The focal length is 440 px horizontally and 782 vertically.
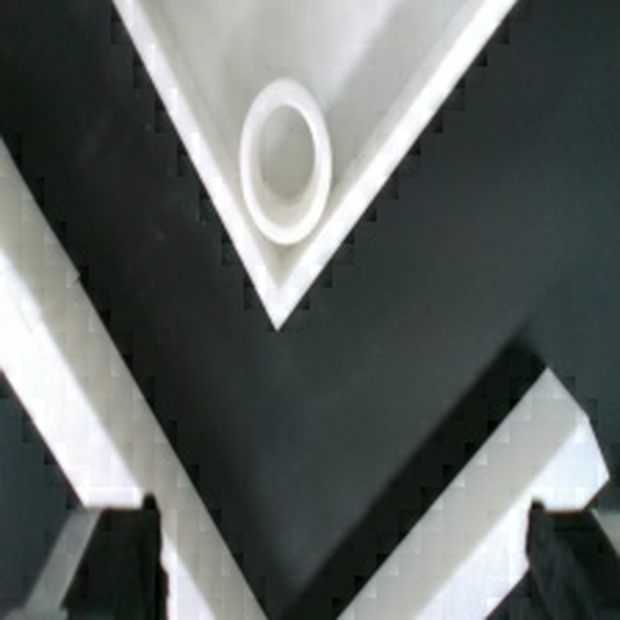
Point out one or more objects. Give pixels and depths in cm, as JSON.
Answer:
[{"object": "round socket", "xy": [286, 153], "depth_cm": 17.8}]

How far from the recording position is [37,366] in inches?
6.71

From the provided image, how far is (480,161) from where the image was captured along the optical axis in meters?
0.185

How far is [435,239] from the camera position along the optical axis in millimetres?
189

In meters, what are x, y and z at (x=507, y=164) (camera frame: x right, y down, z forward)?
(0.082, -0.033, 0.185)

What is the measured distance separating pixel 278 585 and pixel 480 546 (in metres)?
0.095

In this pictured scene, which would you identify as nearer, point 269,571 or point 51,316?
point 51,316

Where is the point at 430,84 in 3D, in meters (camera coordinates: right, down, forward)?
(0.038, -0.041, 0.144)

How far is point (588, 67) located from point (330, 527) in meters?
0.159

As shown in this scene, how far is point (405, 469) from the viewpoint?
0.208m

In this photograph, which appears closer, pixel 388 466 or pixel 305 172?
pixel 305 172

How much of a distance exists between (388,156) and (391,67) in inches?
1.50

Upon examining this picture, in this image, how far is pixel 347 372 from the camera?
19.8cm

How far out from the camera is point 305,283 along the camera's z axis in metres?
0.155

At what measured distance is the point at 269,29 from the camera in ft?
0.562

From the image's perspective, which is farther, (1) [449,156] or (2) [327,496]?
(2) [327,496]

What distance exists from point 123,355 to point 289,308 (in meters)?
0.085

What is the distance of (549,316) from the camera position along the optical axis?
0.648ft
